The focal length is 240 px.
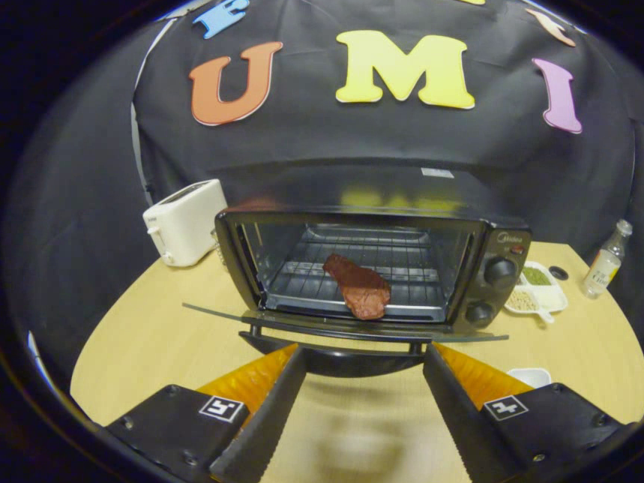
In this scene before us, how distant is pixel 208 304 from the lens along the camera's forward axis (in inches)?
15.52

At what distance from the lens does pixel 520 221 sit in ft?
0.563

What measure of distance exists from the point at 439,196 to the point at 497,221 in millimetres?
77

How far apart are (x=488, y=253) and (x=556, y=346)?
0.254 m

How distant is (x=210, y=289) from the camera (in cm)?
43.3

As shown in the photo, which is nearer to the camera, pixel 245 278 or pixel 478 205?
pixel 478 205

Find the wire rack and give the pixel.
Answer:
(396, 270)

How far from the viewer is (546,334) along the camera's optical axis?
223 millimetres

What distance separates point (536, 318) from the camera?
255mm

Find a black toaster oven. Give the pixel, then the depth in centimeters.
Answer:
(488, 243), 18.6 centimeters

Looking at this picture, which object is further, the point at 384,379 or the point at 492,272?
the point at 384,379

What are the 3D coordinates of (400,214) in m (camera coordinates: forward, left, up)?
(0.201, -0.068, 0.027)

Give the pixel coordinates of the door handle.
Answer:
(337, 362)

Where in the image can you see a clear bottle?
(604, 260)

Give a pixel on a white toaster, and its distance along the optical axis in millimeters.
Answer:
(184, 222), 464 millimeters

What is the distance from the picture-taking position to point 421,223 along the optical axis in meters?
0.199

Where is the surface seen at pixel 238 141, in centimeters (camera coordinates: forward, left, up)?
(60.8, 25.1, 32.7)

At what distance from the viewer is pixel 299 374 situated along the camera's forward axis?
127 millimetres

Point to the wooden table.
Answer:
(150, 341)

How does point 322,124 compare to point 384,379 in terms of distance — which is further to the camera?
point 322,124

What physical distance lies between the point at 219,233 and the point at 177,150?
2.084ft

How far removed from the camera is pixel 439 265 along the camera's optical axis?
327mm

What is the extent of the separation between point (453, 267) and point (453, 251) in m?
0.022
